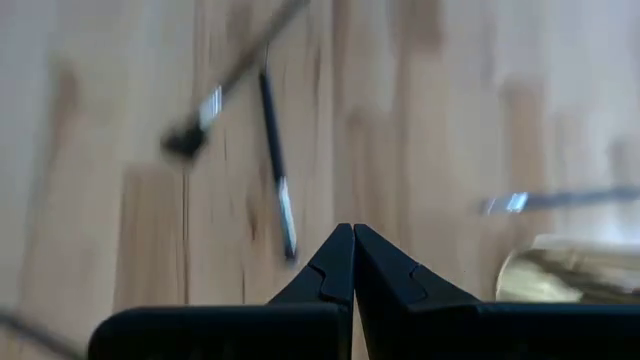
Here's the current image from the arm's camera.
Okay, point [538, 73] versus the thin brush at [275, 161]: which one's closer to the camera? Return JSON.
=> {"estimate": "thin brush at [275, 161]"}
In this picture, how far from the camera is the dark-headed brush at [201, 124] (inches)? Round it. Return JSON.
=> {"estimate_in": 8}
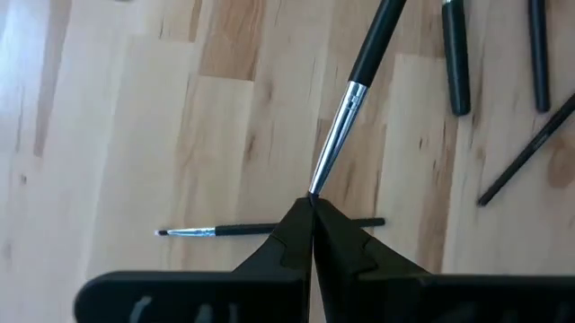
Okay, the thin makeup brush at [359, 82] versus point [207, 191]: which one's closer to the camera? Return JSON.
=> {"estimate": "thin makeup brush at [359, 82]"}
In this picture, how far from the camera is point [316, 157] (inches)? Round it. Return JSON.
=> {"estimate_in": 7}
